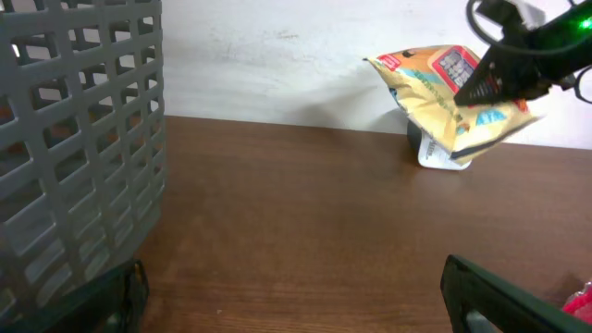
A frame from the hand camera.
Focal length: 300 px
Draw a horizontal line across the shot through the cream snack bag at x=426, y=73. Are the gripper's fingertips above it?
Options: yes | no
no
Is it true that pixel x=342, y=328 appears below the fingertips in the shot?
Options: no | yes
yes
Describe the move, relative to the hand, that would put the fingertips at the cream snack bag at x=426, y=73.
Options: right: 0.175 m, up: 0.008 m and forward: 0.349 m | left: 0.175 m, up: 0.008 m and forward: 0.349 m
right: 0.175 m, up: 0.008 m and forward: 0.349 m
